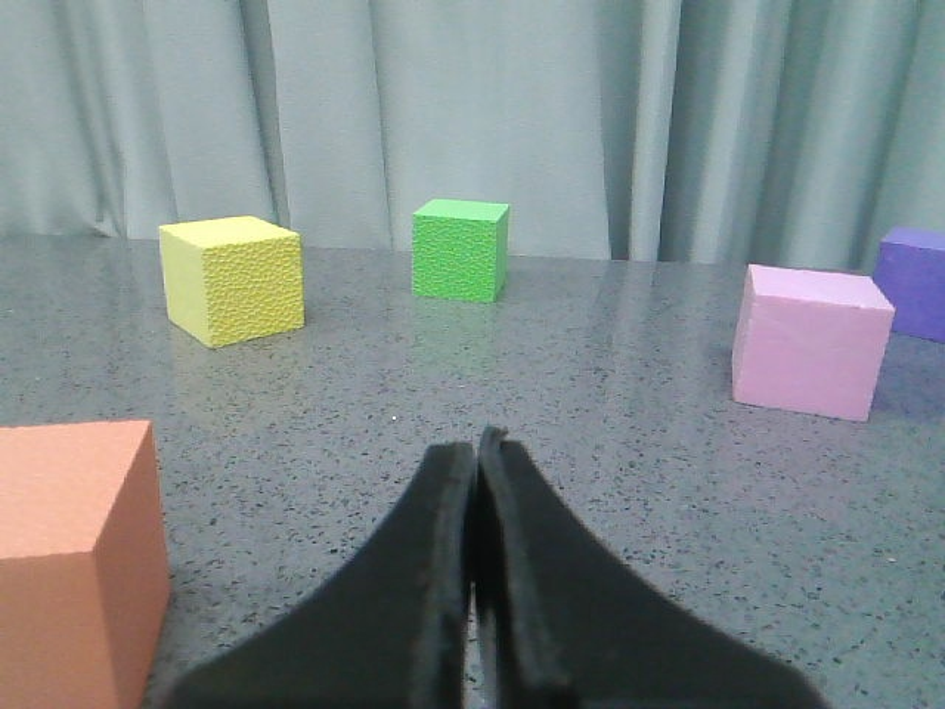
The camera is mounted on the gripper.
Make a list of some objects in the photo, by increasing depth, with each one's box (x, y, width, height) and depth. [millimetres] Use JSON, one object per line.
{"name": "orange block", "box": [0, 421, 170, 288], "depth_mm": 158}
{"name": "pink block", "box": [732, 264, 163, 157], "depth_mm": 357}
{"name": "yellow block", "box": [159, 216, 145, 131], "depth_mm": 410}
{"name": "purple block", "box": [873, 227, 72, 116], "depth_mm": 476}
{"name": "green block", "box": [413, 199, 96, 102], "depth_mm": 504}

